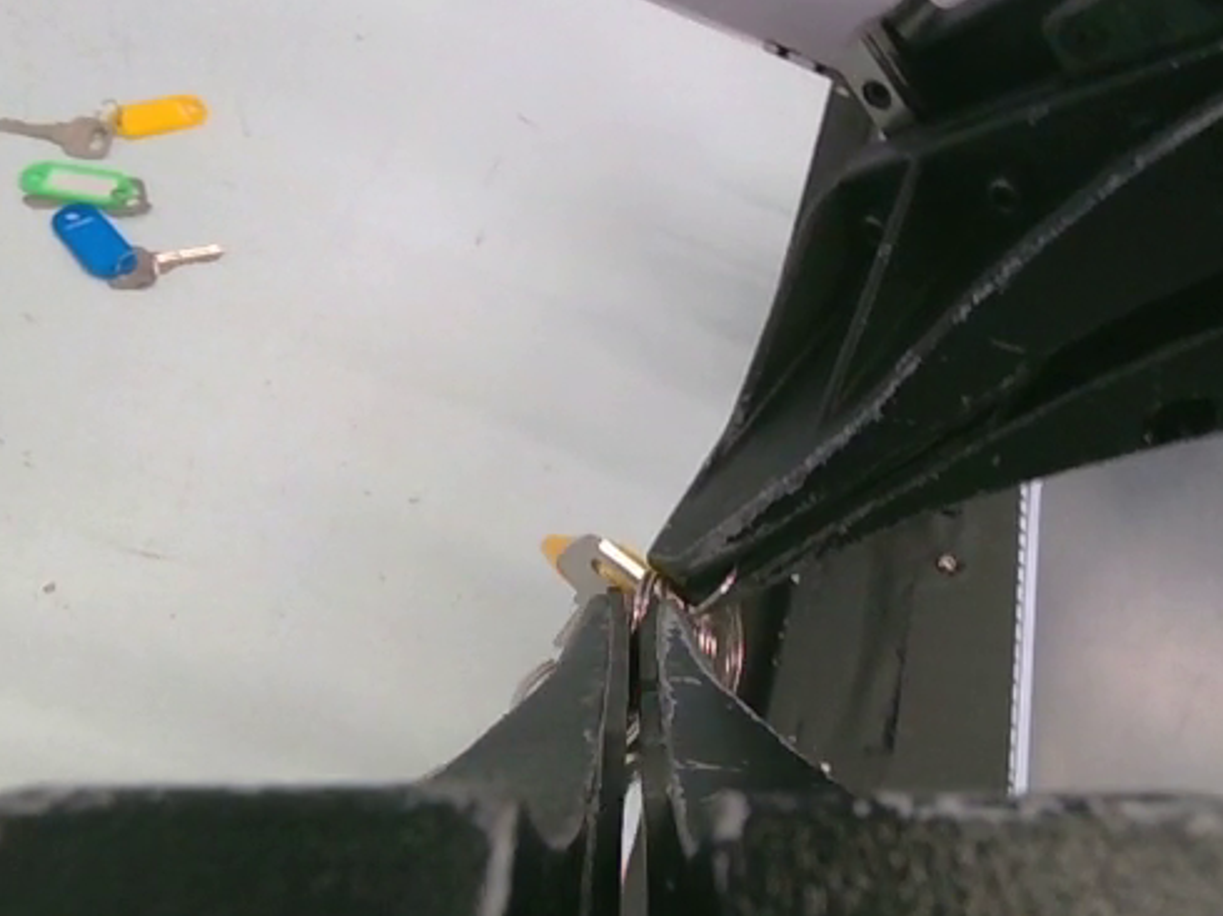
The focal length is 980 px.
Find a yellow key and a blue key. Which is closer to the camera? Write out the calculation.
Yellow key: at (173, 113), depth ≈ 50.5 cm
Blue key: at (83, 230), depth ≈ 45.2 cm
Comparison: 45.2 < 50.5
Closer to the camera: blue key
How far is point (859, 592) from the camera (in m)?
0.47
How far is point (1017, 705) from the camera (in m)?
0.46
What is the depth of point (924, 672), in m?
0.46
